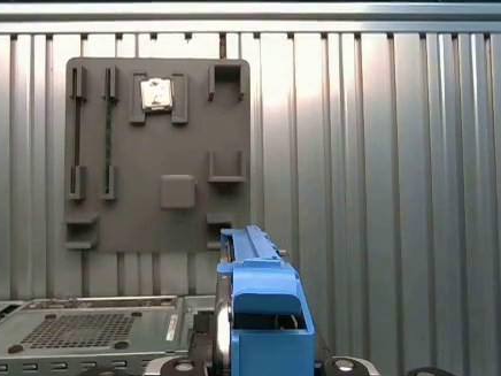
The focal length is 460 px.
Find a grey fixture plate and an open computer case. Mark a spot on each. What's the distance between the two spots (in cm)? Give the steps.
Grey fixture plate: at (159, 156), depth ≈ 51.0 cm
Open computer case: at (31, 336), depth ≈ 37.7 cm
Difference in the image plane ≈ 17.5 cm
Depth difference = 51.0 − 37.7 = 13.3 cm
Distance = √(difference in the image plane² + depth difference²) = √(17.5² + 13.3²) = 22.0 cm
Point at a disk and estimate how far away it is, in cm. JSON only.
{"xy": [223, 330], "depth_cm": 12.3}
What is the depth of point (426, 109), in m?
0.538
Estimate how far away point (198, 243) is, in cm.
51.0
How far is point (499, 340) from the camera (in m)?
0.529
